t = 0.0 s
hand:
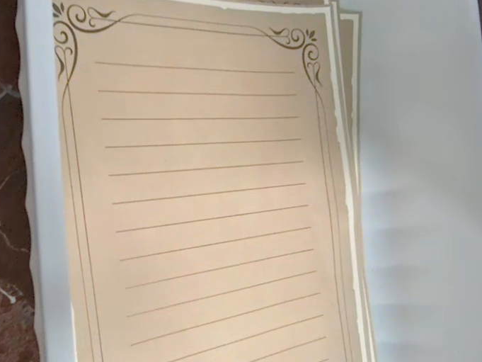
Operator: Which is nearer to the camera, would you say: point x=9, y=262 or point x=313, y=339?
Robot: Point x=9, y=262
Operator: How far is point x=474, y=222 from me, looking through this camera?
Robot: 30.5 cm
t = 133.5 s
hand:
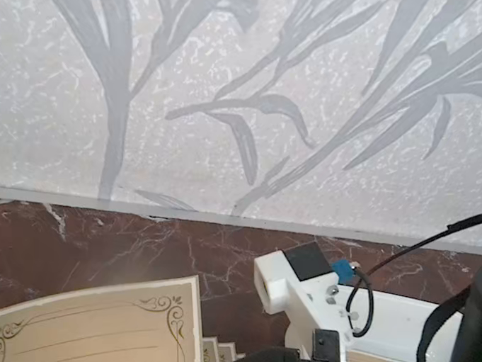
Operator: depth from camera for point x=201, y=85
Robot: 59.3 cm
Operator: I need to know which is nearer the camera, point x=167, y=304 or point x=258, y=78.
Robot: Point x=167, y=304
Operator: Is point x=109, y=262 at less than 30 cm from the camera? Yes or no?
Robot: No
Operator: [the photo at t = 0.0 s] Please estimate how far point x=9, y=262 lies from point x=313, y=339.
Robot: 17.7 cm
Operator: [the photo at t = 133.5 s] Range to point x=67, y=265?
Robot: 53.5 cm
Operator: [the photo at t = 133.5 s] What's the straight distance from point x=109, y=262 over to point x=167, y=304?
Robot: 26.6 cm
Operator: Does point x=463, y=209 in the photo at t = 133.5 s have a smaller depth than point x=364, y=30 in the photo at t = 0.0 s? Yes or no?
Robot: No
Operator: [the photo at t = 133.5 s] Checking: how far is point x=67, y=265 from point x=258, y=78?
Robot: 31.4 cm
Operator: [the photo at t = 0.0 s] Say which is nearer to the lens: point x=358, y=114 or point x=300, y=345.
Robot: Point x=300, y=345
